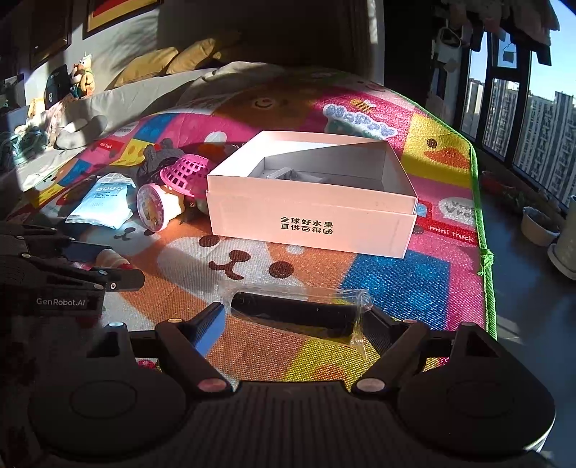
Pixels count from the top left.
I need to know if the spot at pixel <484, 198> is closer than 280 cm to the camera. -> yes
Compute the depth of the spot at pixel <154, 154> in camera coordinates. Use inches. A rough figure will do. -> 12 in
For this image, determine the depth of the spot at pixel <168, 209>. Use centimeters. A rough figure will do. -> 27 cm
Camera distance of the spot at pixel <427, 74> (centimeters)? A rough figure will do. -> 86 cm
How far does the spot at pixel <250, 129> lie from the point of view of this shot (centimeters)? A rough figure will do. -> 48 cm
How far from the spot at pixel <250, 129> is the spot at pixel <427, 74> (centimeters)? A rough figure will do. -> 91 cm
